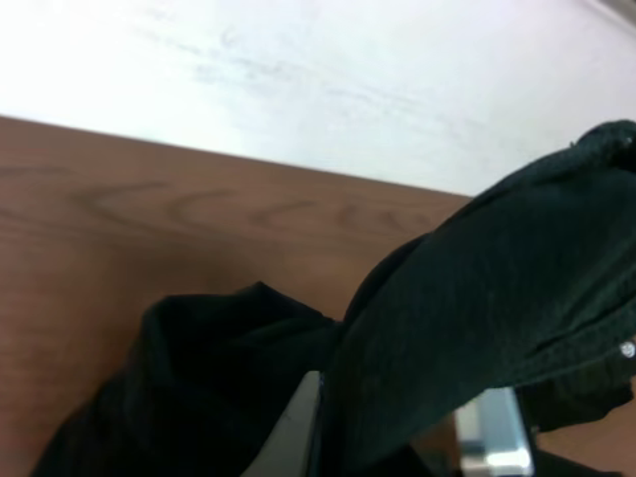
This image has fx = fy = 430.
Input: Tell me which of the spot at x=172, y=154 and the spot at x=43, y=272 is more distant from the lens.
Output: the spot at x=172, y=154
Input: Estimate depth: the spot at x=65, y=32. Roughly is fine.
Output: 0.41 m
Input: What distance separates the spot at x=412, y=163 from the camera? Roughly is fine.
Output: 0.71 m
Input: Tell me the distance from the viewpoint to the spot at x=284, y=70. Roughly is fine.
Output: 0.50 m
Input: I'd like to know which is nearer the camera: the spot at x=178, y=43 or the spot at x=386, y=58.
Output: the spot at x=178, y=43
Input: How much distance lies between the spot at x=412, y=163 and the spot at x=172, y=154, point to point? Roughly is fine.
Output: 0.37 m
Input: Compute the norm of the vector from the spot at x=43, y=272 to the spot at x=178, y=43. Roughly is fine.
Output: 0.26 m
